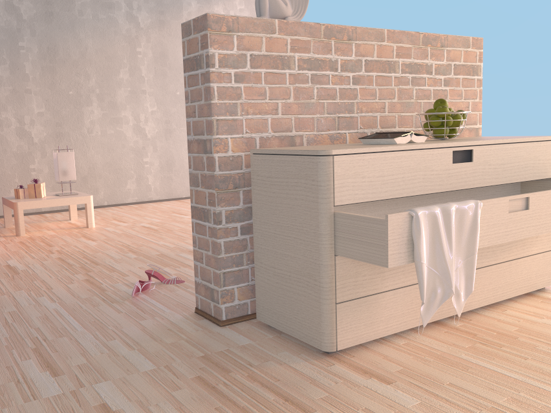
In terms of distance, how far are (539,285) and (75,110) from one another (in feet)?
13.9

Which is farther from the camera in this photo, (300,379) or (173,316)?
(173,316)

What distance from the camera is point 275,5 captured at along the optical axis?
6.78 feet

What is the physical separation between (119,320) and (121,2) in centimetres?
408

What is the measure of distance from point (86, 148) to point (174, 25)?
1.51 metres

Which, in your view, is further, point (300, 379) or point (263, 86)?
point (263, 86)

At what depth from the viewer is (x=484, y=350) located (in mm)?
1718

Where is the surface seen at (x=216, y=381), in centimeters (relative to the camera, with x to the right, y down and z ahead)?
(-16, 48, 156)

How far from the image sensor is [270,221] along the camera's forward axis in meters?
1.86

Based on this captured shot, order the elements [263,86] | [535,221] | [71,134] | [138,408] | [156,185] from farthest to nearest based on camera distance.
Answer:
[156,185] > [71,134] > [263,86] > [535,221] > [138,408]

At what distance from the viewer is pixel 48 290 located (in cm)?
253

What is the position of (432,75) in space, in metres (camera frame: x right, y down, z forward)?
(0.67, -0.56, 2.47)

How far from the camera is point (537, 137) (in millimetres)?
2160

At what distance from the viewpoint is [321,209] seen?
1.64 m

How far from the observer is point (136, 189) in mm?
5573

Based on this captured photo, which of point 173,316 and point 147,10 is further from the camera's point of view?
point 147,10

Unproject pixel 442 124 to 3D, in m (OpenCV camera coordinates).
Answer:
(0.65, -0.32, 2.24)

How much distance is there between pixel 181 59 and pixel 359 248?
4587 mm

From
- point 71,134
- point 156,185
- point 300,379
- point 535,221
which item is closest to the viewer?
point 300,379

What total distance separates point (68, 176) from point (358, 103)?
9.07 feet

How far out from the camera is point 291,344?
5.93 feet

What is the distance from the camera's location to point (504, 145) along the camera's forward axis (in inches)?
80.8

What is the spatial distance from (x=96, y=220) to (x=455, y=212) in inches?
140
